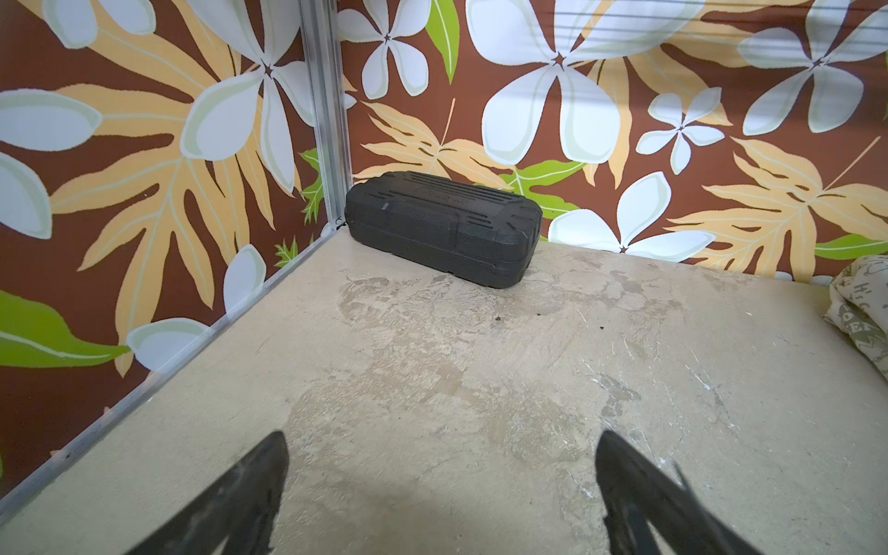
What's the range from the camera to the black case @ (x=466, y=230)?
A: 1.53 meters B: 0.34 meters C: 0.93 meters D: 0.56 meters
B

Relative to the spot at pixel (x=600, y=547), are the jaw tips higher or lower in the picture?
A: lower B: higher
B

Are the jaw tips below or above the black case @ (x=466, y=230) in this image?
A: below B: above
A

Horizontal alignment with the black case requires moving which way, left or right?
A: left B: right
B

